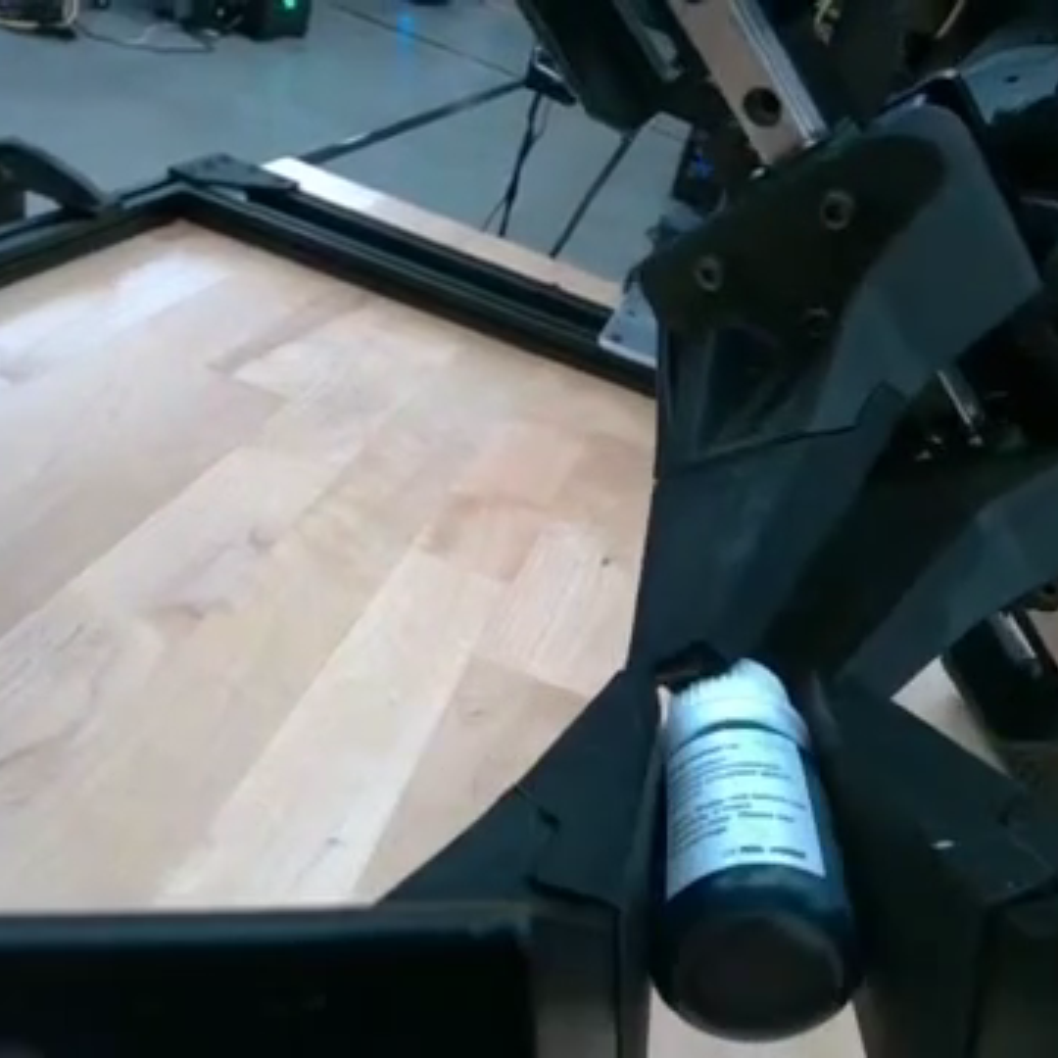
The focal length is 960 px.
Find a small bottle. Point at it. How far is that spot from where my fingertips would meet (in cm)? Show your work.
Where the fingertips would meet: at (728, 705), depth ~ 11.0 cm
Small bottle: at (739, 839), depth ~ 8.0 cm
Ahead = object depth - fingertip depth = 8.0 - 11.0 = -3.0 cm
Right of the fingertips ~ -0.2 cm
Down from the fingertips ~ 0.6 cm
Straight-line distance = sqrt(ahead**2 + right**2 + down**2) = sqrt((-3.0)**2 + (-0.2)**2 + 0.6**2) = 3.1 cm
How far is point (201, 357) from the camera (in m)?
0.479
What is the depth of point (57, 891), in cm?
24.9
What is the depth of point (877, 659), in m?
0.123
